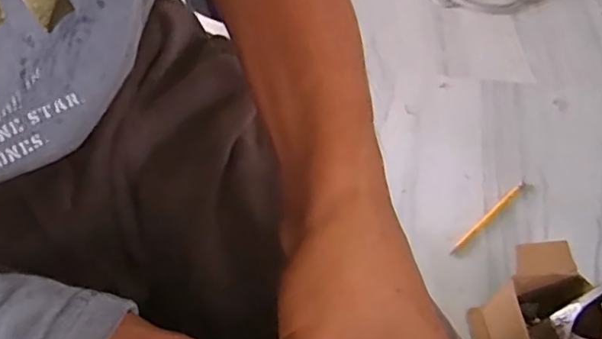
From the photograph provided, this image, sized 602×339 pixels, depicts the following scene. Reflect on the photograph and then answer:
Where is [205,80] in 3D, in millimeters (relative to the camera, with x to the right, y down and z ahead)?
(-56, -52, 344)

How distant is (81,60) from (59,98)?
0.072 feet

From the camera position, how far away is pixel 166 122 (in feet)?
1.087

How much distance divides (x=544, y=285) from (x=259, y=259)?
1.976 feet

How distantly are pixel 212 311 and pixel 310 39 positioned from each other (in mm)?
143

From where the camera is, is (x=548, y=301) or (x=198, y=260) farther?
(x=548, y=301)

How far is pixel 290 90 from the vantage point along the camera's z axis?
23.9cm

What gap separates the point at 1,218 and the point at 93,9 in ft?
0.393

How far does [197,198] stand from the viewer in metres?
0.315

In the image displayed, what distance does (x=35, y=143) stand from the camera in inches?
11.17

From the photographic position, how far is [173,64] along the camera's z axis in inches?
14.42

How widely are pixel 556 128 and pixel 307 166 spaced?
0.913 meters

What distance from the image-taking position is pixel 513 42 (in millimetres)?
1140

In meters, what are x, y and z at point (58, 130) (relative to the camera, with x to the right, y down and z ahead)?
(-0.120, -0.019, 0.286)

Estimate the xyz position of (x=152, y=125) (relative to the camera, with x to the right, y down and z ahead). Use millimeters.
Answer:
(-84, -24, 329)

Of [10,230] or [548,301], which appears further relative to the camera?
[548,301]

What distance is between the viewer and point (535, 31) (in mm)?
1157

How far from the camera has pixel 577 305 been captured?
0.736 m

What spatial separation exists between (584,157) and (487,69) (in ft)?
0.767

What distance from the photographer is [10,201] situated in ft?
0.990

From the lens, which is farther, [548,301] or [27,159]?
[548,301]
